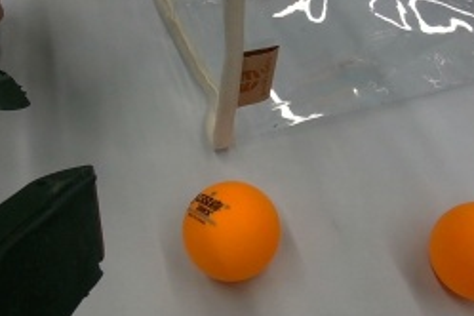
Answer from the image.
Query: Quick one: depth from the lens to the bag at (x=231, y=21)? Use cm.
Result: approx. 14.6cm
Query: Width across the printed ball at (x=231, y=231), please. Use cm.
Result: approx. 3.7cm
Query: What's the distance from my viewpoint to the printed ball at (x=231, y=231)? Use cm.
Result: approx. 15.2cm
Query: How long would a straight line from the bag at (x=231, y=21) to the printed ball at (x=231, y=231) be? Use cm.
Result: approx. 7.5cm
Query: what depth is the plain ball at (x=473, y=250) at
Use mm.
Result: approx. 158mm
